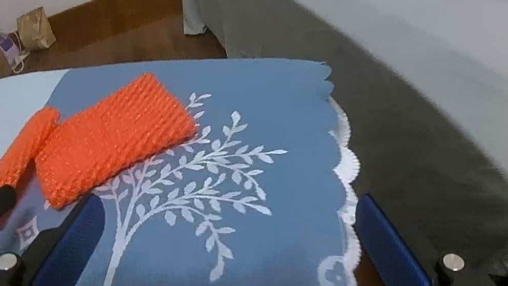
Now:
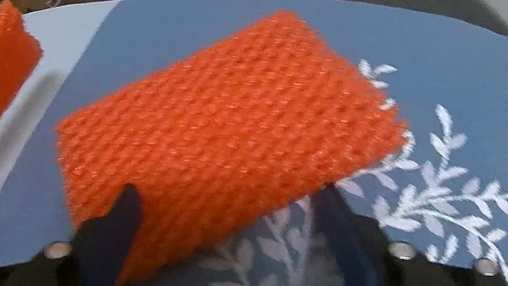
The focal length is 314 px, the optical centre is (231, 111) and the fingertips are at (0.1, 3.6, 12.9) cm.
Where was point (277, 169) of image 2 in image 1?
[119, 152]
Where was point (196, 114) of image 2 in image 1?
[81, 135]
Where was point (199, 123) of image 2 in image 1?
[81, 139]
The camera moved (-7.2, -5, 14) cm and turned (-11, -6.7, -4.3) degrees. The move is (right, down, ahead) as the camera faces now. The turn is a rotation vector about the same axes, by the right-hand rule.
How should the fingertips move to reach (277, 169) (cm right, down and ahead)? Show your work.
Match in image 1: (119, 152)
Lens distortion: too large to triangulate
Depth ≈ 11.7 cm
Right of the camera = (x - centre x) · depth / focal length = (277 - 231) · 11.7 / 314 = 1.7 cm
Down from the camera = (y - centre y) · depth / focal length = (169 - 111) · 11.7 / 314 = 2.2 cm
Offset = (right, down, depth) - fingertips = (1.7, 2.2, 11.7) - (0.1, 3.6, 12.9) = (1.6, -1.4, -1.2) cm
Is that point where the fingertips would close? maybe
